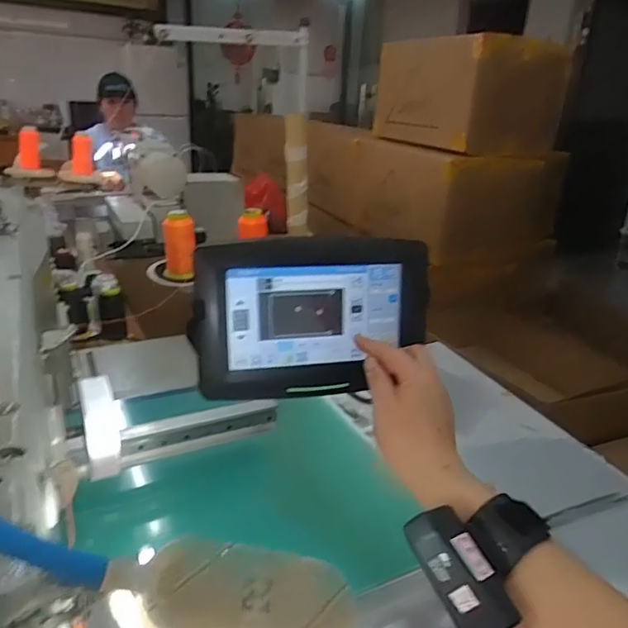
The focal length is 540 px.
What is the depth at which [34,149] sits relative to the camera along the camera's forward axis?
1467mm

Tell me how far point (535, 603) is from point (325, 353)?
0.25m

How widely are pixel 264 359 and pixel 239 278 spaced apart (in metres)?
0.07

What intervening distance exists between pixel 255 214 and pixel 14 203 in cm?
42.6

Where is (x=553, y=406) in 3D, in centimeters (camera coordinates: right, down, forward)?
(72.3, 27.9, 161.9)

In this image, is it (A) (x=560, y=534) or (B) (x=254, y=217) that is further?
(B) (x=254, y=217)

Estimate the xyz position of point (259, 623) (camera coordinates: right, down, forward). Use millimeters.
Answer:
(-18, 103, 178)

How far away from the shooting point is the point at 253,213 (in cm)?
101.9

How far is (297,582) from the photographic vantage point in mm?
190

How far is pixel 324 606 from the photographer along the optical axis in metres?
0.19

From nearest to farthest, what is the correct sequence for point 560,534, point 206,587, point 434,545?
point 206,587
point 434,545
point 560,534

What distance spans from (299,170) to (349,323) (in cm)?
61.2

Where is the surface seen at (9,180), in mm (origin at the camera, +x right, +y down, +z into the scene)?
(-902, -395, 1586)

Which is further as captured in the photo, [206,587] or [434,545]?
[434,545]

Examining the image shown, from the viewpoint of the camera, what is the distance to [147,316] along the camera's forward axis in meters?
1.20

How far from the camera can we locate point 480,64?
181.6cm

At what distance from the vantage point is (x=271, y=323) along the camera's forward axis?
0.46 m

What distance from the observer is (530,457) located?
1.17 m

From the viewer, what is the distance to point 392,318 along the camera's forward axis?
0.49 m

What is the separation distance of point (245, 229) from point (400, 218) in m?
1.23

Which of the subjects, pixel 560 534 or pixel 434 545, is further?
pixel 560 534

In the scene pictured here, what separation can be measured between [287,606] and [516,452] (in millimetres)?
1124

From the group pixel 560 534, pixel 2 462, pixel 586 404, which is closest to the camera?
pixel 2 462
